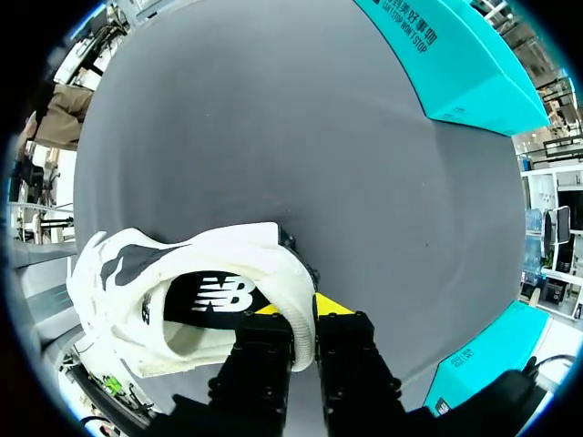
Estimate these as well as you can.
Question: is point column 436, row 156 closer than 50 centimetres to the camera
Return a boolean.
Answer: True

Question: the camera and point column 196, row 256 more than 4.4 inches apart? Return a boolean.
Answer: False

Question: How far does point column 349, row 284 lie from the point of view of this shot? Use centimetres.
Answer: 19.2 centimetres

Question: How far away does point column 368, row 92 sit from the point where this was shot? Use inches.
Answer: 7.2 inches

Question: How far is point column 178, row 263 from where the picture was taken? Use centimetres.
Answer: 8.4 centimetres

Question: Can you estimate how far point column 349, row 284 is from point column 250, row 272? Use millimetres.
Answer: 132 millimetres

